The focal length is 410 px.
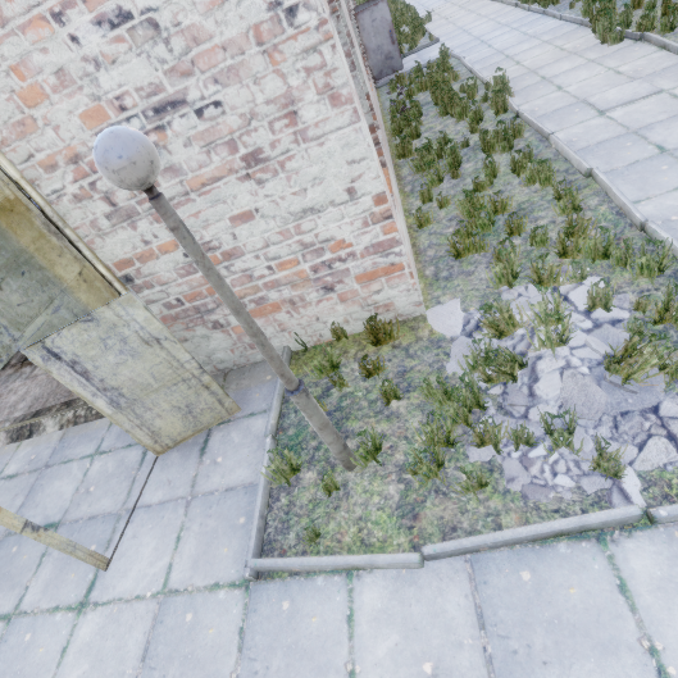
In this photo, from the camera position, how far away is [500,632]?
9.41 feet

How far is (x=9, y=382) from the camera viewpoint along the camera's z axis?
8.82m

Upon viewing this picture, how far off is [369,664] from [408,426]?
204 cm

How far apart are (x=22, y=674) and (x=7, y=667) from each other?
0.28 meters

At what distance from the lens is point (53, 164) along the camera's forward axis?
4.24 m

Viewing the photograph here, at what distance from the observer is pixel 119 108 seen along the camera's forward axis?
12.7ft

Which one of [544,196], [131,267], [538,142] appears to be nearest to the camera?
[131,267]

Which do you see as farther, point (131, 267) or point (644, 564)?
point (131, 267)

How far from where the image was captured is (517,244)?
5.75 metres

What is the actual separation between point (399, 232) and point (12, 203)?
4083mm

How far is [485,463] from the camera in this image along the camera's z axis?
12.3 feet

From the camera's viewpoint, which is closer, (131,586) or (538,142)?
(131,586)

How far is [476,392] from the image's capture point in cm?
392

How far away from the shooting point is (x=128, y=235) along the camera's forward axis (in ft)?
15.6

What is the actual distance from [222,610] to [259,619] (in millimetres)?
413

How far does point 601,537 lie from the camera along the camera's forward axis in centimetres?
301

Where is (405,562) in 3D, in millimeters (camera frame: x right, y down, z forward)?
(541, 1794, 3297)

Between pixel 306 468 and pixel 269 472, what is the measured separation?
40cm

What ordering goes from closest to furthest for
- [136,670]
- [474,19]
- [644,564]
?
[644,564] → [136,670] → [474,19]

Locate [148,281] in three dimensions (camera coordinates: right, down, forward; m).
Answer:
(-2.39, -0.72, 5.20)

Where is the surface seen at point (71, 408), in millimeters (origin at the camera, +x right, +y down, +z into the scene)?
(-4528, 1171, 7069)

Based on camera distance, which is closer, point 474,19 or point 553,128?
point 553,128

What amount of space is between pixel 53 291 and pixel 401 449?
409cm
